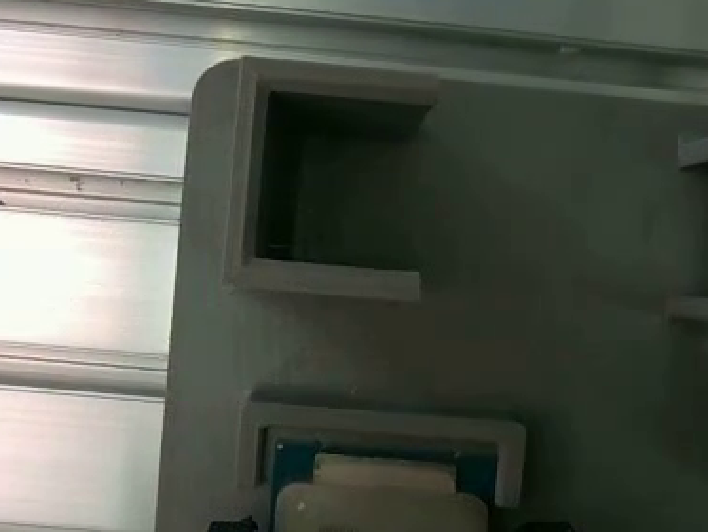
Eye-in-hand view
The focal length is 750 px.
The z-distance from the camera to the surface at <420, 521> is 15 centimeters.
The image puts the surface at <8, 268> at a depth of 17 centimeters.
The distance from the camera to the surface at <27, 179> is 17 centimeters.
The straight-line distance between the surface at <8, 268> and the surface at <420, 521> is 10 centimeters.
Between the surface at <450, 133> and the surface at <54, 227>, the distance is 9 centimeters.
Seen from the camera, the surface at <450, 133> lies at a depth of 16 centimeters.
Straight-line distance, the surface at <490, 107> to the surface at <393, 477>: 8 centimeters.
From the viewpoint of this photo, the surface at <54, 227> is 17 centimeters away.
